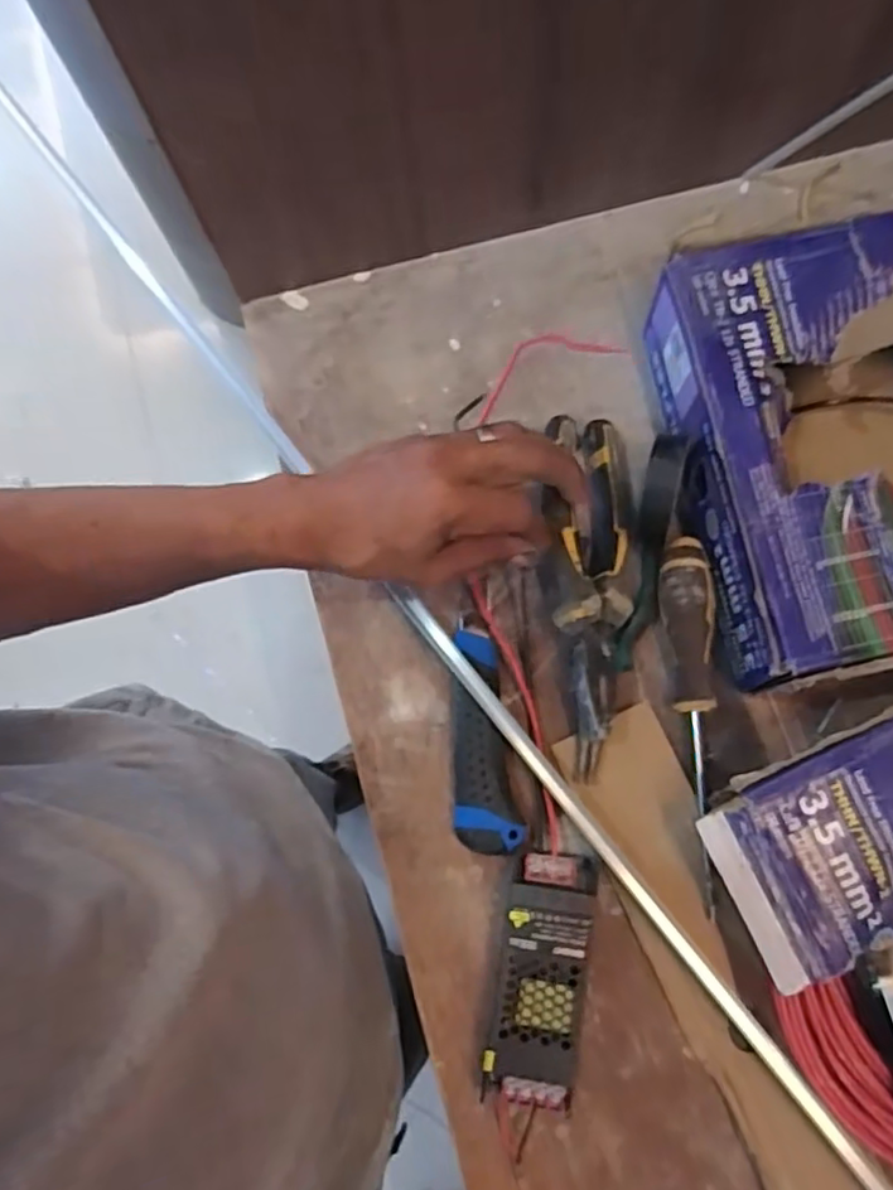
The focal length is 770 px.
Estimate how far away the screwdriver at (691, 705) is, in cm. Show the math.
Opposite edges: (698, 541), (708, 912)
Physical size across the line of sight ≈ 22.4 cm
Apparent size = √((708 − 698)² + (912 − 541)²) = 371 px
Distance = focal length × physical size ÷ apparent size = 770 × 22.4 ÷ 371 = 46.5 cm
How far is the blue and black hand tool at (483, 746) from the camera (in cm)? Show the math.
Opposite edges: (460, 626), (497, 856)
Physical size across the line of sight ≈ 14.3 cm
Apparent size = √((497 − 460)² + (856 − 626)²) = 233 px
Distance = focal length × physical size ÷ apparent size = 770 × 14.3 ÷ 233 = 47.3 cm
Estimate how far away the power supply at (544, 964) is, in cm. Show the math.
Opposite edges: (559, 854), (523, 1105)
Physical size across the line of sight ≈ 14.7 cm
Apparent size = √((559 − 523)² + (1105 − 854)²) = 254 px
Distance = focal length × physical size ÷ apparent size = 770 × 14.7 ÷ 254 = 44.6 cm
